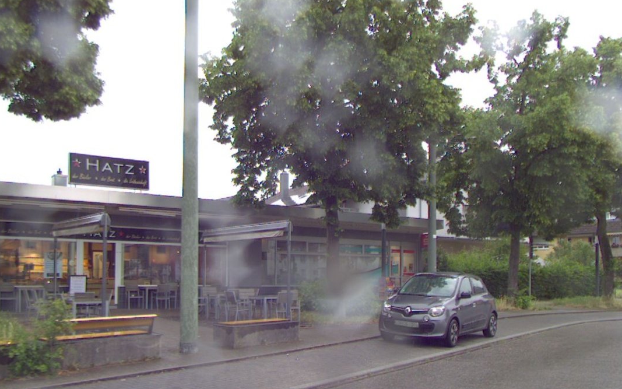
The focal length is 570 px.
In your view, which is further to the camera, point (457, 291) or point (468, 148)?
point (468, 148)

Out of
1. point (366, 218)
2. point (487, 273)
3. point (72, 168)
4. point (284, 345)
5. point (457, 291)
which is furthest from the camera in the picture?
point (487, 273)

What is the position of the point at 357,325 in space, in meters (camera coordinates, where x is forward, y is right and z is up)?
(14.56, 1.16, -3.20)

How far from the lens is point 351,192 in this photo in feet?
60.9

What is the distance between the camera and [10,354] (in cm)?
734

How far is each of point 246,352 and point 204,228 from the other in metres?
9.03

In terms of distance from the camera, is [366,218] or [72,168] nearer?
[72,168]

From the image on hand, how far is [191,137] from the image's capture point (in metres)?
10.5

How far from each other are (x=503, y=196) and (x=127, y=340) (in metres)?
18.5

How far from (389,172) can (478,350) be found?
8661mm

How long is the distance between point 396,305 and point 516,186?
1254 centimetres

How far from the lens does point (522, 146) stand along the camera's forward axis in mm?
26880

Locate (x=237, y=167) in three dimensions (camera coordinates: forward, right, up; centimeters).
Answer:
(1936, -249, 88)

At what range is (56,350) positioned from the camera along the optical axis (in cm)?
752

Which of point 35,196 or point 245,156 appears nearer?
point 35,196

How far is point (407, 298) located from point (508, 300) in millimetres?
12756

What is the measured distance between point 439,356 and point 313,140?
9.89 meters

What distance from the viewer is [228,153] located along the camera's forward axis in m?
19.3

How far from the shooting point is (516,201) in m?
24.1

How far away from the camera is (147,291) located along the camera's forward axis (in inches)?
812

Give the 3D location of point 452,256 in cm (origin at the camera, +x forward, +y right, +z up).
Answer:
(3310, 785, -341)

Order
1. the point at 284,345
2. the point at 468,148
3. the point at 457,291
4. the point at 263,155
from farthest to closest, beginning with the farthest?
1. the point at 468,148
2. the point at 263,155
3. the point at 457,291
4. the point at 284,345

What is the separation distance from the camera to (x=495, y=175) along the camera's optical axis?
81.7 ft
